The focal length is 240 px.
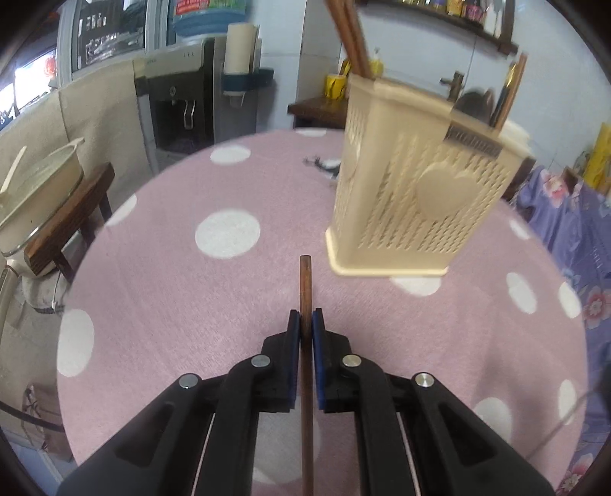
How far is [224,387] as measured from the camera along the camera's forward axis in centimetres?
6.2

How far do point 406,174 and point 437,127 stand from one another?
3.6 cm

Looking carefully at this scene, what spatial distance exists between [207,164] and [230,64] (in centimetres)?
42.5

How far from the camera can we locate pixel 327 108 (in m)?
0.66

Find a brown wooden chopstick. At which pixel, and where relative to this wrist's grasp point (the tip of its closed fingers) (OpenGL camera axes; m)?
(306, 282), offset (0.000, 0.019, -0.012)

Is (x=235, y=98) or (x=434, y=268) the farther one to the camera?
(x=235, y=98)

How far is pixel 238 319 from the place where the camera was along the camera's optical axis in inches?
6.57

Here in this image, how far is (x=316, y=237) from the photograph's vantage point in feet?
0.77

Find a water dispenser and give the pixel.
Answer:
(180, 107)

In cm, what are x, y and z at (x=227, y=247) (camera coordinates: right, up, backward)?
(-7.5, 0.9, -21.3)

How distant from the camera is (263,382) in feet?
0.23

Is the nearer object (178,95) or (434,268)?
(434,268)

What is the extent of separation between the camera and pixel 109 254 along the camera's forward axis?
18.8 cm

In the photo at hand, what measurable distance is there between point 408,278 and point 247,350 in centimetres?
15.8

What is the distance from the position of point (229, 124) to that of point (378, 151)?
73.8 centimetres

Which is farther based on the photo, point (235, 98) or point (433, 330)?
point (235, 98)

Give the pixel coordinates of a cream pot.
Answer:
(42, 198)

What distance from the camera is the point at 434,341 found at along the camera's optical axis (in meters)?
0.17

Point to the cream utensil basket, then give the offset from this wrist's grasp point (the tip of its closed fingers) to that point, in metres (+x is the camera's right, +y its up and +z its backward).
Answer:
(416, 202), offset (0.077, 0.072, -0.016)

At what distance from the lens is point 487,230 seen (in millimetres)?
289

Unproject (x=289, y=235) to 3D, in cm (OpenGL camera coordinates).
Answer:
(-1.6, 2.0, -23.2)
